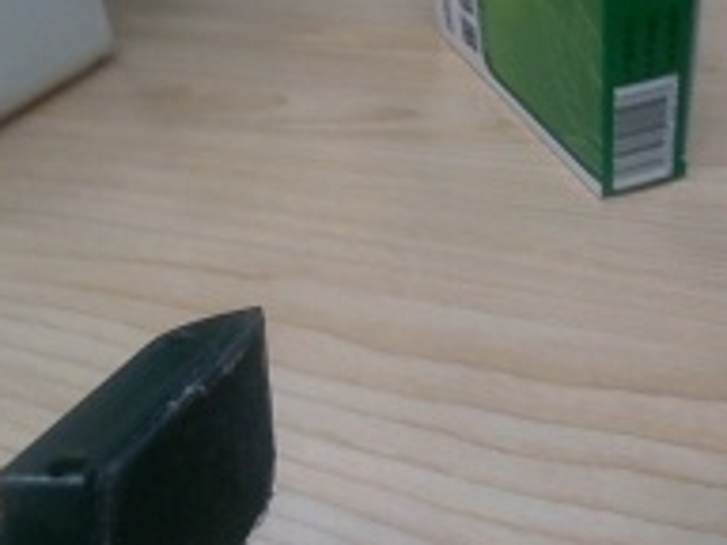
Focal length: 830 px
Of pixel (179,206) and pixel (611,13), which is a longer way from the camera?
Pixel (179,206).
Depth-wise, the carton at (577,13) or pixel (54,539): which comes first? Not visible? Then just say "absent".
Pixel (54,539).
